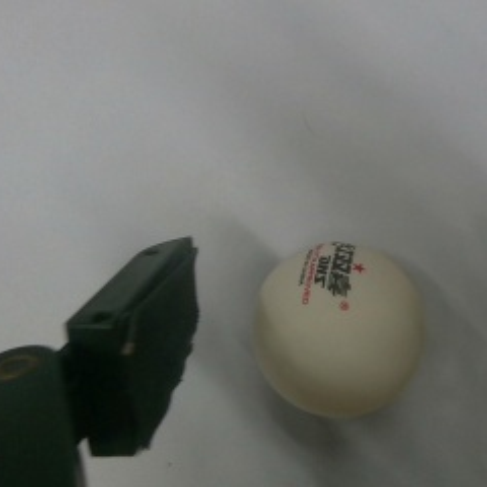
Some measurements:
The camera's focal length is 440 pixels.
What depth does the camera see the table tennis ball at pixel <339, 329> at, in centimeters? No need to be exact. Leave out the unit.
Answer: 9
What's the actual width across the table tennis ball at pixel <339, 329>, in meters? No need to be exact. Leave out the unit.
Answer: 0.04
